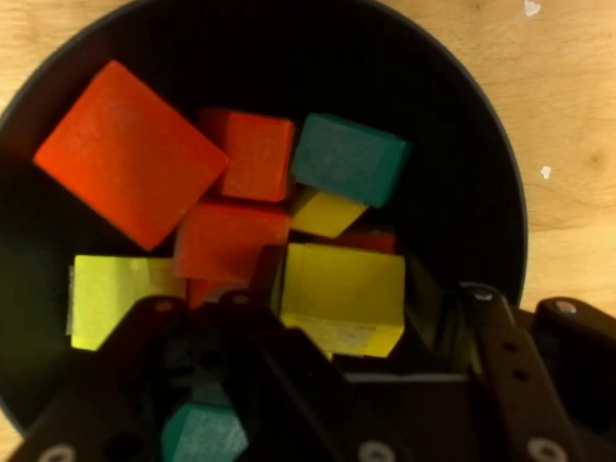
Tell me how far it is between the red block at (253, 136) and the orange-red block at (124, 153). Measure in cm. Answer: Around 4.1 cm.
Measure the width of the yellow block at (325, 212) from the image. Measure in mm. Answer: Around 23 mm.
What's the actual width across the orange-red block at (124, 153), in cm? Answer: Around 4.5 cm.
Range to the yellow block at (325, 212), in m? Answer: Around 0.167 m.
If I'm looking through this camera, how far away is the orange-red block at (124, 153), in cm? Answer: Around 14.2 cm.
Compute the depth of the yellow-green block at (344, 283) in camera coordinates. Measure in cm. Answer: Around 15.6 cm.
